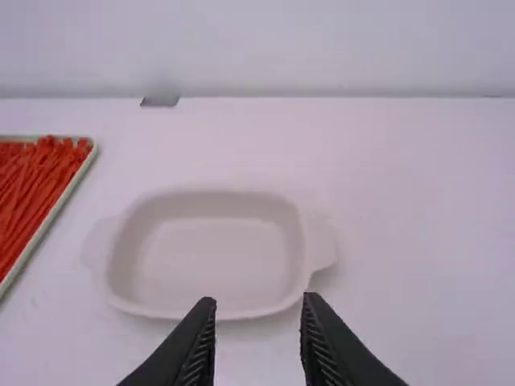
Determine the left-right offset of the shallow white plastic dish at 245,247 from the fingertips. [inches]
0.6 in left, more or less.
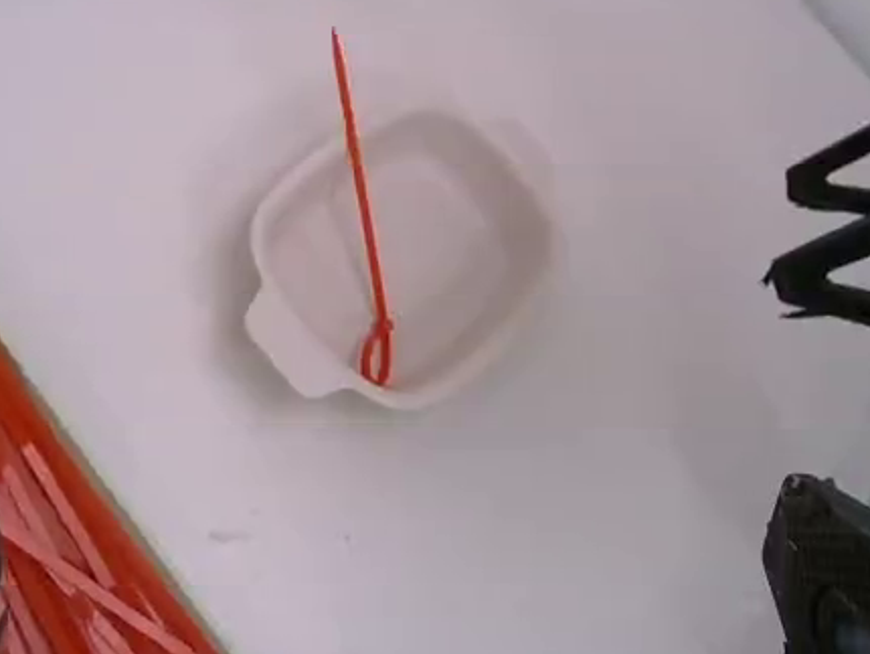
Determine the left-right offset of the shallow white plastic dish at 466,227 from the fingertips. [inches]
2.1 in right, more or less.
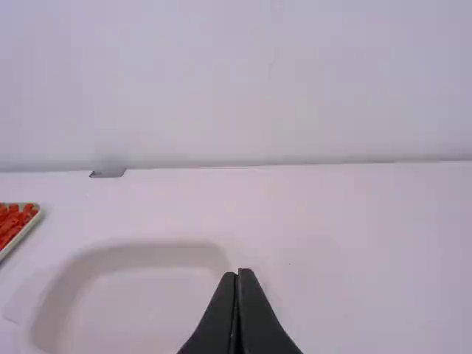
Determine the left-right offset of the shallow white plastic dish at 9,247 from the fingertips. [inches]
11.8 in left, more or less.
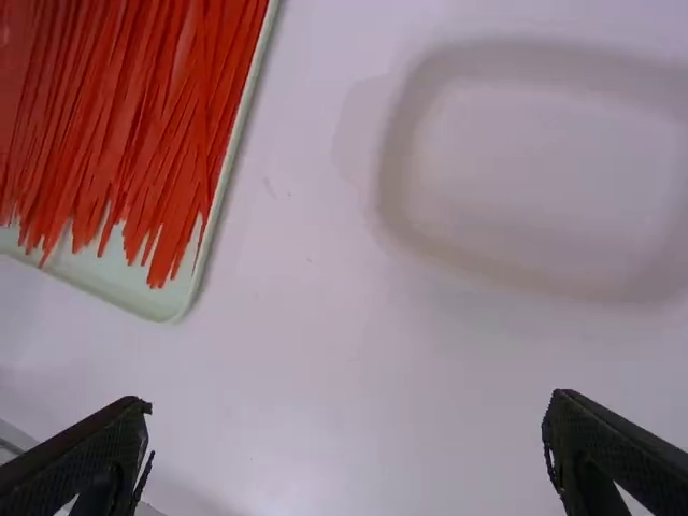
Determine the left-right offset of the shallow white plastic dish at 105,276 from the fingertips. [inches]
7.9 in left, more or less.
